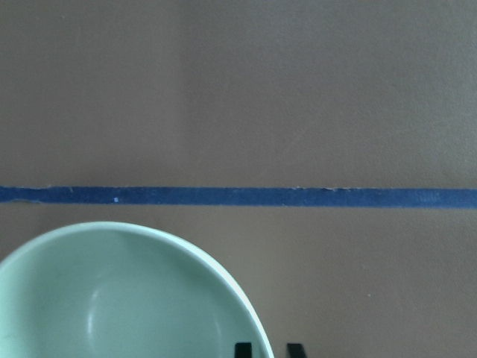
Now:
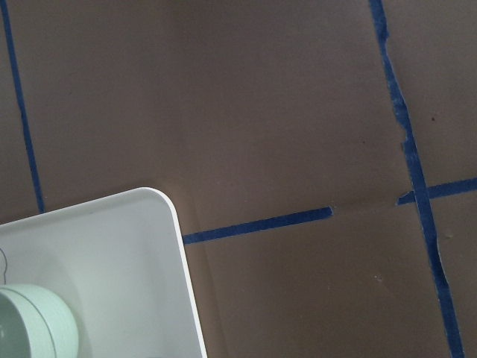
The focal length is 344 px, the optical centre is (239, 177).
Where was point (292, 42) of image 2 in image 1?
out of view
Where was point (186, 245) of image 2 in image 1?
out of view
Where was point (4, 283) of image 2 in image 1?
out of view
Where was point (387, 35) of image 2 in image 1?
out of view
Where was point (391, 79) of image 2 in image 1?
out of view
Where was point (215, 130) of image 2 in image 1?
out of view
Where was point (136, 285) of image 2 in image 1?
out of view
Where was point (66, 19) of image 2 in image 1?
out of view
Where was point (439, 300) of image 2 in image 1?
out of view
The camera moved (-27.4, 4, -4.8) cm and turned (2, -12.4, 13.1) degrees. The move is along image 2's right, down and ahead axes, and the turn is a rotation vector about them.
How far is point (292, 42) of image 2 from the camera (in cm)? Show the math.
In image 1: out of view, so can't triangulate
Depth: about 31.4 cm
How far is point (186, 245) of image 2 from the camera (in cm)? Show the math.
In image 1: out of view, so can't triangulate
Depth: about 35.0 cm
